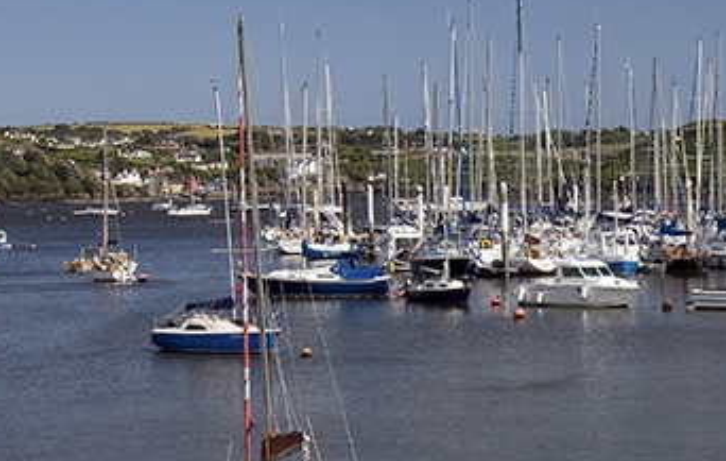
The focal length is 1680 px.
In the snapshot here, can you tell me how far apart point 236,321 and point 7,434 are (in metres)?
17.3

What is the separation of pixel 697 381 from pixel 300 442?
997 inches

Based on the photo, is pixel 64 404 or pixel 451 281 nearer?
pixel 64 404

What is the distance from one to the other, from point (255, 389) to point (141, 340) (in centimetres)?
1651

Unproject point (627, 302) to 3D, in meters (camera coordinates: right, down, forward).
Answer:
(11.32, 3.08, 71.41)

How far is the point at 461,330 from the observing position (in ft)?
214

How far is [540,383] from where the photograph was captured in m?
49.1

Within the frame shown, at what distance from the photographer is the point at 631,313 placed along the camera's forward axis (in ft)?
231

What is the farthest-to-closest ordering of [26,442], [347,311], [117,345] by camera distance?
[347,311] > [117,345] > [26,442]

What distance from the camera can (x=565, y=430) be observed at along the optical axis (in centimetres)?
4000

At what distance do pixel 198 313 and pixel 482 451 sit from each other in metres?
24.4

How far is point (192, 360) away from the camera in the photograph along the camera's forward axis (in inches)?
2215

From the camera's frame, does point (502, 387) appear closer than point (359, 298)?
Yes

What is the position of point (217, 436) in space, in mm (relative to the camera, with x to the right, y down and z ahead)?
(-3434, 4887, 40169)

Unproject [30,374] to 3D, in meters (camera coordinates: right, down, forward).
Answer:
(-10.46, 4.59, 54.28)

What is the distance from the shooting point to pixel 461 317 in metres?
70.4

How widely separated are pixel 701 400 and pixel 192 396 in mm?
14292

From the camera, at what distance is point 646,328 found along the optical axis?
211 ft

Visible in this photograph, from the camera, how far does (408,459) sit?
119ft

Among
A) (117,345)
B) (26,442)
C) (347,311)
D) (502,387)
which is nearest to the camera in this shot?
(26,442)

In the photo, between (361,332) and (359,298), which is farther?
(359,298)

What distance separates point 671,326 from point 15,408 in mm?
28033

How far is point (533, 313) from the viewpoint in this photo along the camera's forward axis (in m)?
71.0
